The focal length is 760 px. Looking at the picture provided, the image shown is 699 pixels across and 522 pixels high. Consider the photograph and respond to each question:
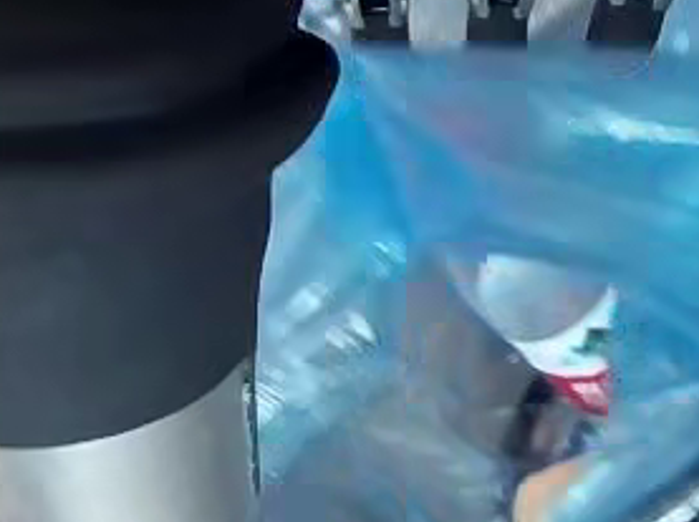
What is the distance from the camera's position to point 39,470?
140 mm

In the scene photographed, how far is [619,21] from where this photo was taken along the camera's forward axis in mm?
147

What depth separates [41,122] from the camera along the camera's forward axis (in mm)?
98

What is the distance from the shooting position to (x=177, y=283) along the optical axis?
12.2 cm

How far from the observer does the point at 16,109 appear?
0.309 ft

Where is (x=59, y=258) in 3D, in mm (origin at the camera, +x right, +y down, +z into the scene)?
(-41, -1, 111)

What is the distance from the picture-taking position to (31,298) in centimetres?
11.5

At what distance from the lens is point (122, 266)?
0.12m

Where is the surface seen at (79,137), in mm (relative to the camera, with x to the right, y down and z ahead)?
(-35, -16, 100)

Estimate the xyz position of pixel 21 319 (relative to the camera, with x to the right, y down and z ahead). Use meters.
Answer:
(-0.049, 0.009, 0.117)

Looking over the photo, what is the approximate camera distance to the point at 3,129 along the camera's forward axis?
0.323 feet

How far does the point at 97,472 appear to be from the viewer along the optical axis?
142 mm
